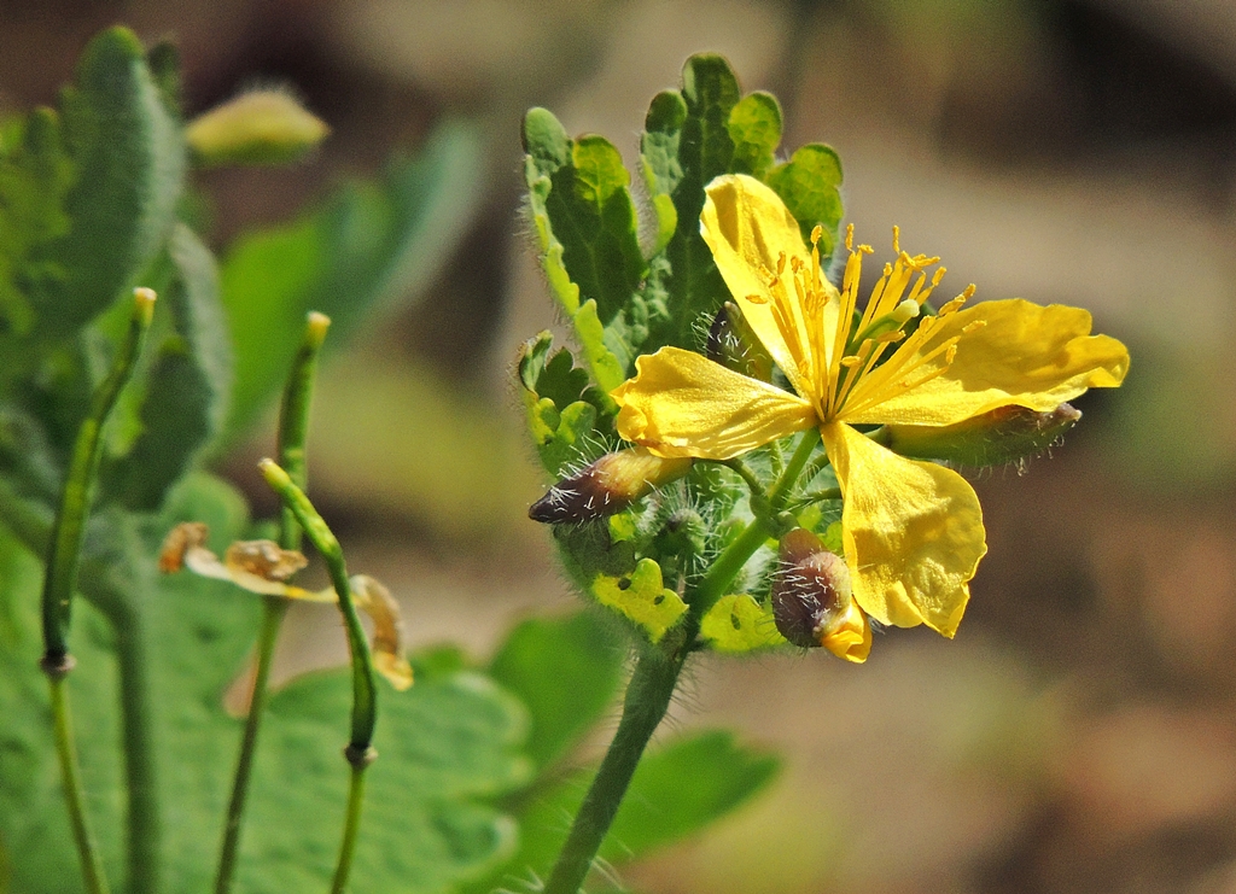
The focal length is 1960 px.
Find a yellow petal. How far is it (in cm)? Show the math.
Pixel: (998, 366)
Opposite edges: (843, 410), (1118, 340)
Size in pixels = √((1118 - 843)² + (410 - 340)²) = 284 px
True size ≈ 1.1 cm
Depth = focal length × true size / size in pixels = 1960 × 1.1 / 284 = 7.6 cm
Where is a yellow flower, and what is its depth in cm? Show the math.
Pixel: (866, 386)
Opposite edges: (703, 231), (977, 497)
Size in pixels = √((977 - 703)² + (497 - 231)²) = 382 px
True size ≈ 1.5 cm
Depth = focal length × true size / size in pixels = 1960 × 1.5 / 382 = 7.7 cm
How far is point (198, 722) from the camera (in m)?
0.104
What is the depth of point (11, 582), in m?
0.104
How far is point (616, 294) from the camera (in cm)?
7.6
